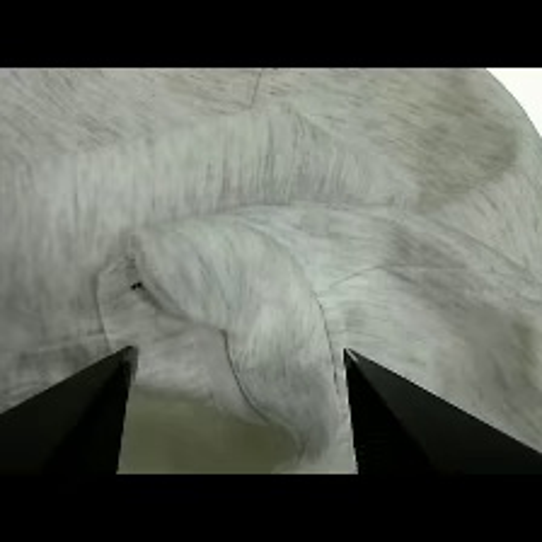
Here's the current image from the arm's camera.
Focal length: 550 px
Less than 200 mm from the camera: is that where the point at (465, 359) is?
no
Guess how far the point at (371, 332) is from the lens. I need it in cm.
27.8 cm
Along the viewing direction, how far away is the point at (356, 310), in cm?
27.8 cm
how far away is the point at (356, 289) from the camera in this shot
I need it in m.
0.278 m
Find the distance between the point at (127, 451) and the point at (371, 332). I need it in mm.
131 mm
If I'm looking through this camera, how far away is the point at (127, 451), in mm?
252 mm
